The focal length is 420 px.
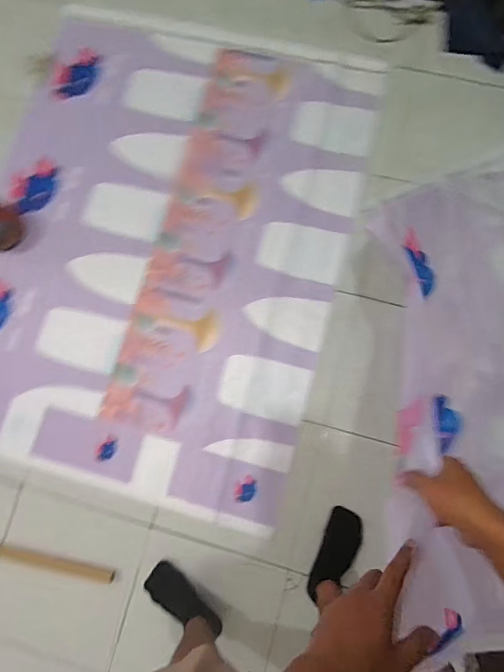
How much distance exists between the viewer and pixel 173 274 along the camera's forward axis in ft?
4.171

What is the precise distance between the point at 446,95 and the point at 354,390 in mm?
881

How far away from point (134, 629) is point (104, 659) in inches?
4.82

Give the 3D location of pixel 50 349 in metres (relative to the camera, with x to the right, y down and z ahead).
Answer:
(-0.624, 0.046, 1.287)

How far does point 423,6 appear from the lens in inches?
52.91

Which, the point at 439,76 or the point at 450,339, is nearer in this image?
the point at 450,339

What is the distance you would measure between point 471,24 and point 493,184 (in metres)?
0.633

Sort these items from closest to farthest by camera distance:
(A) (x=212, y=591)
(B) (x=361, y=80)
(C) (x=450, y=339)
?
(C) (x=450, y=339) < (A) (x=212, y=591) < (B) (x=361, y=80)

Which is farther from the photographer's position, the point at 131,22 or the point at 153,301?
the point at 131,22

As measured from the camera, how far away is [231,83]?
55.59 inches

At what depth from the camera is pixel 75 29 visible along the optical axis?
1.367m

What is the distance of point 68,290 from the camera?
1336 millimetres

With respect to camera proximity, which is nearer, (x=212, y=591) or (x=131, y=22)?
(x=212, y=591)

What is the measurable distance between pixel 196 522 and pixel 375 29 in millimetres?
1672

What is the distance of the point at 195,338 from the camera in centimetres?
124.4

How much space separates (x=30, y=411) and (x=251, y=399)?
66.7 cm

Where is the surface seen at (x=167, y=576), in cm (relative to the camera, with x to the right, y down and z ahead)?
(-22.4, 64.0, 108.2)

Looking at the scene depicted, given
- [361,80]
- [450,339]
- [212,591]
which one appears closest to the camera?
[450,339]

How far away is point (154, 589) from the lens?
3.493ft

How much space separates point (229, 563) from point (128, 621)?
12.12 inches

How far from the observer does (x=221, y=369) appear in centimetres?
123.3

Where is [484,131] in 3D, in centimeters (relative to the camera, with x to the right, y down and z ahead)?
(64.0, -56.2, 116.4)

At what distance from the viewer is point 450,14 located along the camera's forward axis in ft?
4.540
